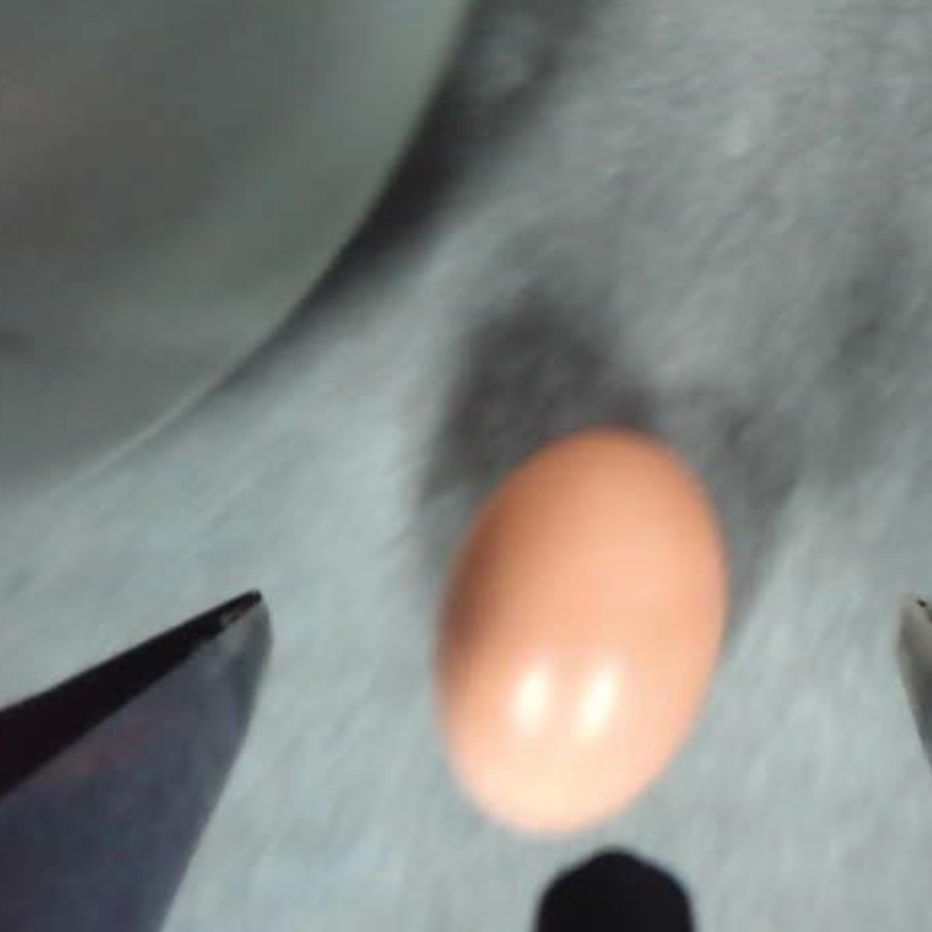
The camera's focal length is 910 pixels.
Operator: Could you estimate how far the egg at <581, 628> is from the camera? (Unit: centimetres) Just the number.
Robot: 12.6
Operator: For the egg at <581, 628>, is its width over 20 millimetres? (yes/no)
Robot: yes
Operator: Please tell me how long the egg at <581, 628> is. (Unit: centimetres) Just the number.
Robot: 6.1
